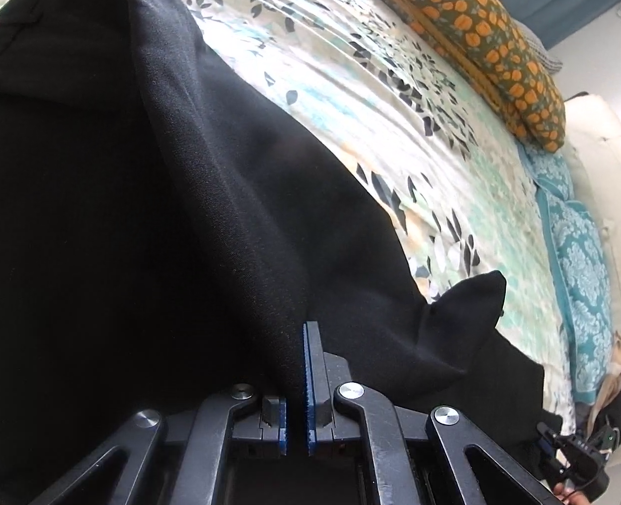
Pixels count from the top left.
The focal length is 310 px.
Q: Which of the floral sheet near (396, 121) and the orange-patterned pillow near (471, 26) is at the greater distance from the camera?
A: orange-patterned pillow
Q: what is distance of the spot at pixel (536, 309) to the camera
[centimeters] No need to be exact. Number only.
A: 48
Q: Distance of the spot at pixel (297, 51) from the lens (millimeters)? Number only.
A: 291
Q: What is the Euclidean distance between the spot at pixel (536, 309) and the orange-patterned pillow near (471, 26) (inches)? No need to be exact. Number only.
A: 30
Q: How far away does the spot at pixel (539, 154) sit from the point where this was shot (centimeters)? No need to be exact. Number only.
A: 91
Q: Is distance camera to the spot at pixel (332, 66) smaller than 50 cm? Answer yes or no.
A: yes
